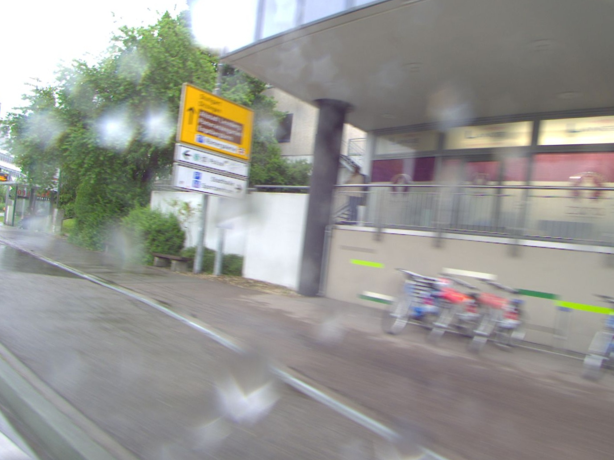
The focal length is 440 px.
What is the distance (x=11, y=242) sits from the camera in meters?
19.1

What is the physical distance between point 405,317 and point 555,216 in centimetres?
494

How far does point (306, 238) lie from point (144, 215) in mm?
7910

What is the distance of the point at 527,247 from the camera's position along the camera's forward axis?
809 centimetres

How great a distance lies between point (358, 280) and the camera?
1084 centimetres

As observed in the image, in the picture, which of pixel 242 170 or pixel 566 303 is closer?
pixel 566 303

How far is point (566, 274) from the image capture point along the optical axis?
7592 millimetres

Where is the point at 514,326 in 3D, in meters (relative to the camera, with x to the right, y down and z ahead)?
(3.51, 1.57, 7.14)

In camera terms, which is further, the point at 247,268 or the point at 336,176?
the point at 247,268

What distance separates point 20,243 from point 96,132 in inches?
213

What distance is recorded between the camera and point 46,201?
25570 mm

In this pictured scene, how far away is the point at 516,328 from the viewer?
7.14m

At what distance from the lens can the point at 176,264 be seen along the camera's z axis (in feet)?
48.4

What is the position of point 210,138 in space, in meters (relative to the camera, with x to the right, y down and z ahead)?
(-2.77, -2.54, 13.24)

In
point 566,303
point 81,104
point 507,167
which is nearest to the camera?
point 566,303

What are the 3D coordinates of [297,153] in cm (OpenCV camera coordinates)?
(-55, -470, 2870)

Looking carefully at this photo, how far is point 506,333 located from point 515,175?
4759 mm

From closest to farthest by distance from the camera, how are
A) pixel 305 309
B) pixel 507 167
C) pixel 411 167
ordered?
pixel 305 309, pixel 507 167, pixel 411 167

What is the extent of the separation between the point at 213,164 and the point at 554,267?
31.3 ft

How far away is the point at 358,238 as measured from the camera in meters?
11.0

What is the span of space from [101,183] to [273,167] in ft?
27.1

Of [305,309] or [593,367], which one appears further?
[305,309]

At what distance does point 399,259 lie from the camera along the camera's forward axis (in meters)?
10.0
